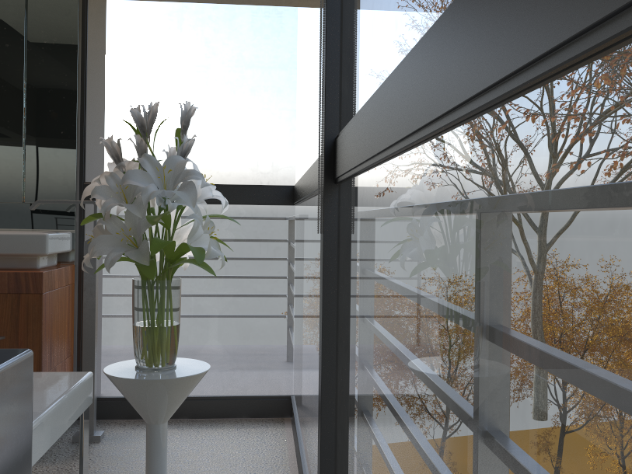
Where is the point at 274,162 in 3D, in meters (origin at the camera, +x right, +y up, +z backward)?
(-0.34, 0.61, -5.66)

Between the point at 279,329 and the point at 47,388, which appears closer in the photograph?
the point at 47,388

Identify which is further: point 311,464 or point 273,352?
point 273,352

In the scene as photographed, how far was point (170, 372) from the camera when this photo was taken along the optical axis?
1.98m

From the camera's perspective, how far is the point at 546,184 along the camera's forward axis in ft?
53.1

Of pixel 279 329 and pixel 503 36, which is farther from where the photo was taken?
pixel 279 329

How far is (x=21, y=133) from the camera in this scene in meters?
3.07

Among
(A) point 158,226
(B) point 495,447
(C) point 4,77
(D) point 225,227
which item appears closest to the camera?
(A) point 158,226

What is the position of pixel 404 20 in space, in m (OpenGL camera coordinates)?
(0.21, 0.52, -1.63)

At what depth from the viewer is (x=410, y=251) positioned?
5.07 ft

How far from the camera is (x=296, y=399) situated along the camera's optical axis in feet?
14.1

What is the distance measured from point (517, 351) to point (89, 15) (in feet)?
21.6

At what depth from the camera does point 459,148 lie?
1.63 metres

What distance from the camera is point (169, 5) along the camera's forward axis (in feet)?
18.2

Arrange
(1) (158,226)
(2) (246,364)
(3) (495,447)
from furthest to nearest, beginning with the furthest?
(2) (246,364), (3) (495,447), (1) (158,226)

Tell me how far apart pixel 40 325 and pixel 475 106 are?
2.52 m

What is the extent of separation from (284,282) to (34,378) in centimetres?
376

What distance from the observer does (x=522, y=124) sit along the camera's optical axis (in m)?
1.62

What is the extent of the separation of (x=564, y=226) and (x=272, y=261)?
12.8 m

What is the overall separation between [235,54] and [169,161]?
406cm

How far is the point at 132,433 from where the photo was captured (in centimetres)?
297

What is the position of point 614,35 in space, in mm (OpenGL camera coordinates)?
(122, 83, -279)

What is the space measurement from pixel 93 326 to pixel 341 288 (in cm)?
106
